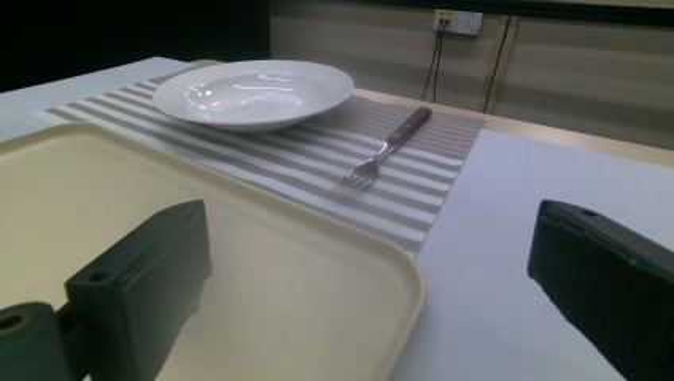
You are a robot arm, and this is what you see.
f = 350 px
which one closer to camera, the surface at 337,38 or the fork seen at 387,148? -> fork seen at 387,148
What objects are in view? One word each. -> Plate, fork, placemat, tray, table, outlet, gripper
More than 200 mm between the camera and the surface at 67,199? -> yes
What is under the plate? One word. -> Placemat
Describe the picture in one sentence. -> A robot gripper's dark fingers frame a table with a beige tray and a striped placemat holding a white plate and a fork with a brown handle.
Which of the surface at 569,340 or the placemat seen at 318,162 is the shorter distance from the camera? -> surface at 569,340
